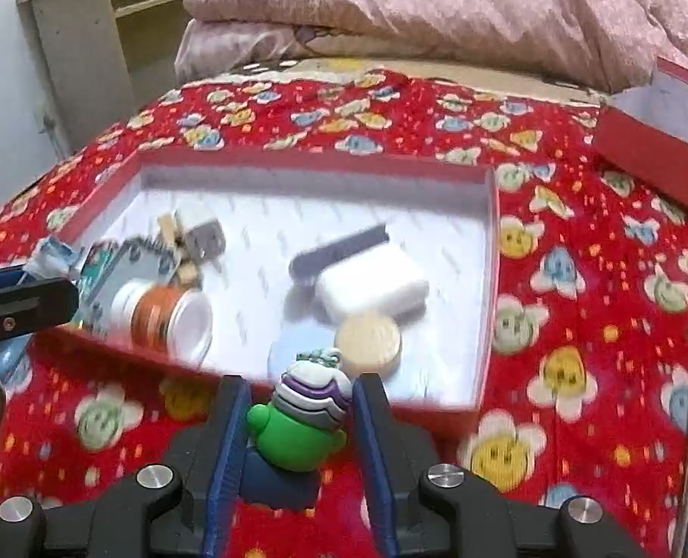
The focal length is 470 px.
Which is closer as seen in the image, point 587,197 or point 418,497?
point 418,497

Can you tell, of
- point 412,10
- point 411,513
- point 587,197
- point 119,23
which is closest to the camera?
point 411,513

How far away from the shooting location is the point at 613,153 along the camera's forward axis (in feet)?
1.150

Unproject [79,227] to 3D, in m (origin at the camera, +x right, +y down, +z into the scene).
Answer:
(-0.192, -0.037, 0.300)

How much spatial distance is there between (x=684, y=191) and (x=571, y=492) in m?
0.277

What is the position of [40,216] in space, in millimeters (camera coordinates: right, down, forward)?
(-271, -55, 352)

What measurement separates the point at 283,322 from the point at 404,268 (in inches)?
2.83

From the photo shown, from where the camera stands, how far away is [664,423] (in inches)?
7.50

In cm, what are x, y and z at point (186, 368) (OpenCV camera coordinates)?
(-7.2, 4.1, 20.3)

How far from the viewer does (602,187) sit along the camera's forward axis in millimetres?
337

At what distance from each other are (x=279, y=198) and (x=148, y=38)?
151.4 centimetres

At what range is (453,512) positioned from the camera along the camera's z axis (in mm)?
71

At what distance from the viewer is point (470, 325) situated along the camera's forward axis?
0.242 meters

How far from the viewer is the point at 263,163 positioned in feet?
1.083

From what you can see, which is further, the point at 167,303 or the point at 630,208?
the point at 630,208

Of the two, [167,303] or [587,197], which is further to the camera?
[587,197]

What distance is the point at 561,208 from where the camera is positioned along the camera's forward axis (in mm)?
302

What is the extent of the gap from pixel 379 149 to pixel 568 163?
17.4 centimetres

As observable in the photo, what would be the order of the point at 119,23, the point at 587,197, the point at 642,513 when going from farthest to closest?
1. the point at 119,23
2. the point at 587,197
3. the point at 642,513

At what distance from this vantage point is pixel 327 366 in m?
0.125

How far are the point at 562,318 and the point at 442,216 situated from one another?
0.108 m

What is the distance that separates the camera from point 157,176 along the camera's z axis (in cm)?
35.9

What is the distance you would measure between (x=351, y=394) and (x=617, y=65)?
0.688m
